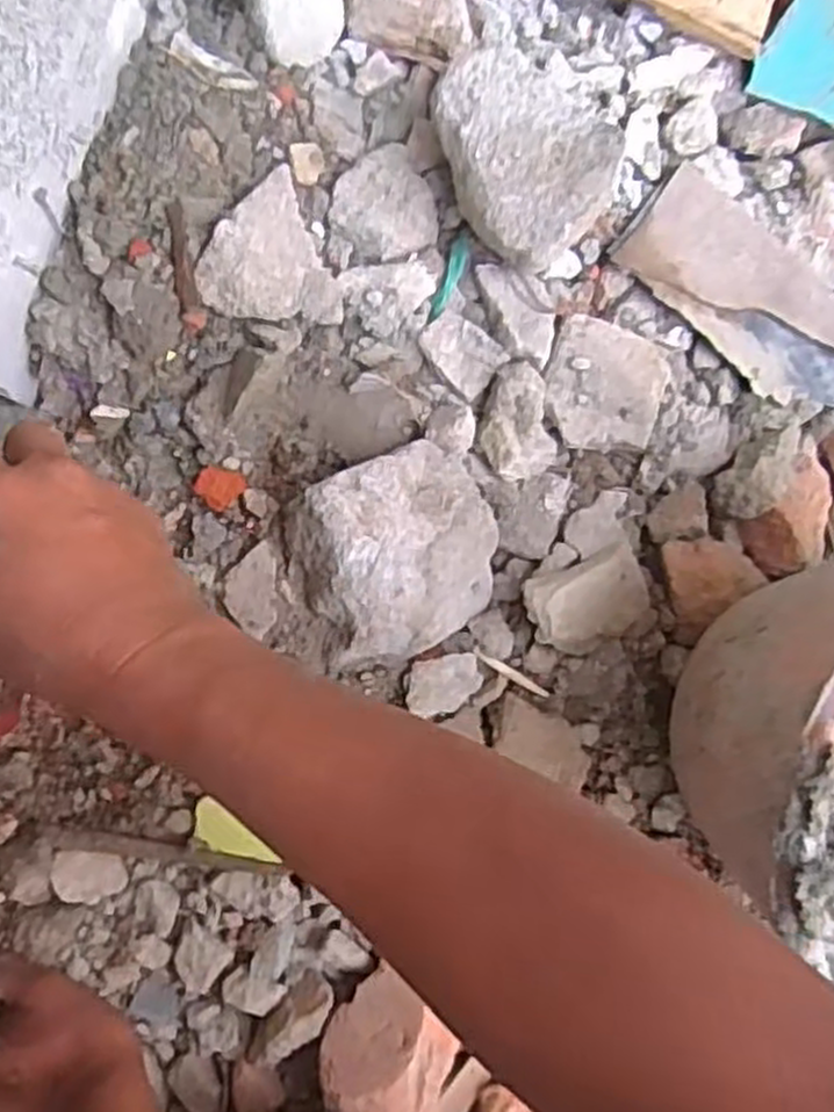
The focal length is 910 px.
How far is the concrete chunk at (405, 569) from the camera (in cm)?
51.6
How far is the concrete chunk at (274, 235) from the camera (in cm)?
52.2
